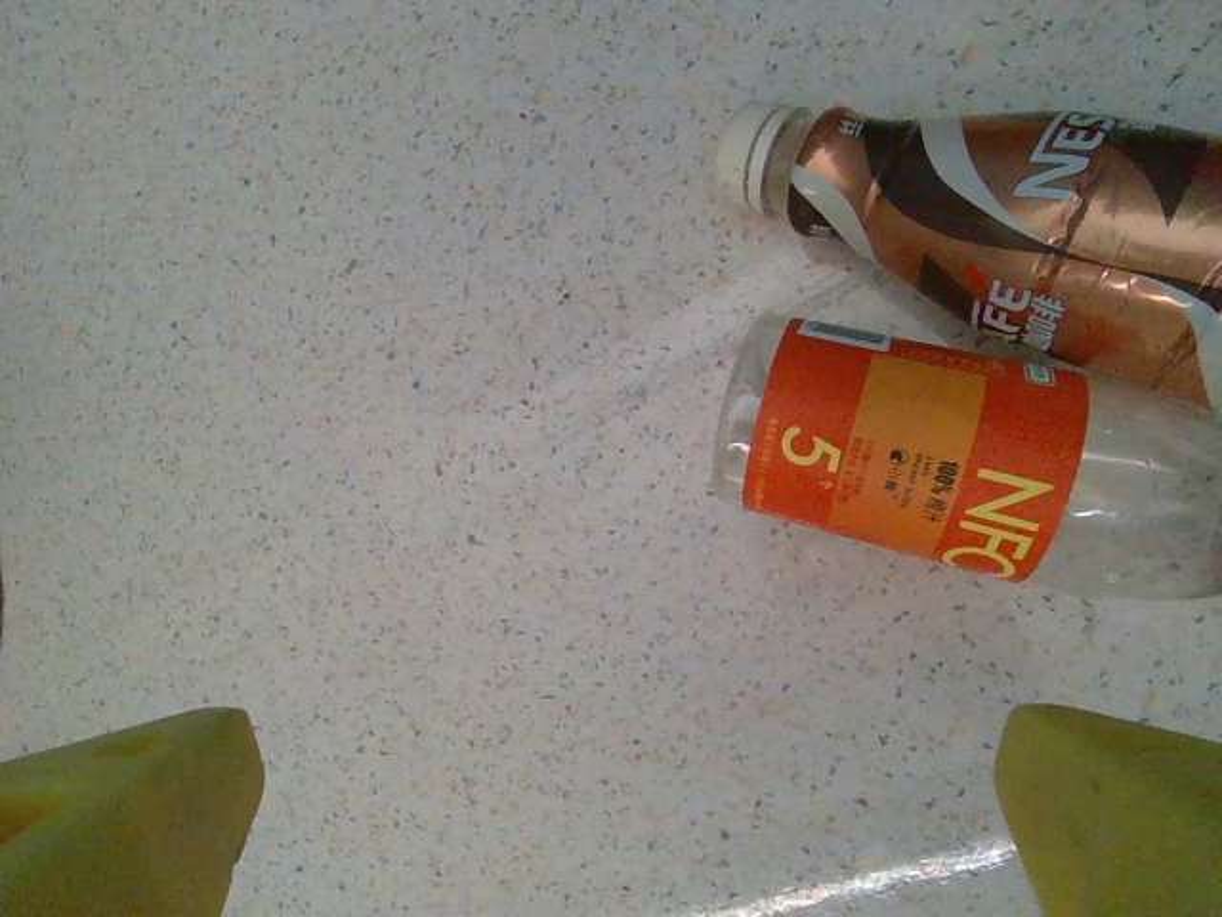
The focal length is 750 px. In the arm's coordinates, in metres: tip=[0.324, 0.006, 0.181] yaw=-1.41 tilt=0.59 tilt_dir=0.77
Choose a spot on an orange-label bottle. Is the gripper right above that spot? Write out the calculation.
Orange-label bottle: at (917, 459)
Spot straight below the gripper: (804, 572)
Gap right in the picture ~ 0.035 m
Gap up in the picture ~ 0.037 m
Picture right, in the arm's axes = (cos(yaw), sin(yaw)) = (cos(-1.41), sin(-1.41)) = (0.160, -0.987)
Picture up, in the arm's axes = (-sin(yaw), cos(yaw)) = (0.987, 0.160)
Move = gap right * picture right + gap up * picture up = 0.035 * (0.160, -0.987) + 0.037 * (0.987, 0.160) = (0.042, -0.029) m
Target = tip + move = (0.324, 0.006) + (0.042, -0.029) = (0.366, -0.023) m
Distance to move = sqrt(0.042**2 + (-0.029)**2) = 0.051 m
Lined up (within 0.02 m)? 0.051 >= 0.02, so no
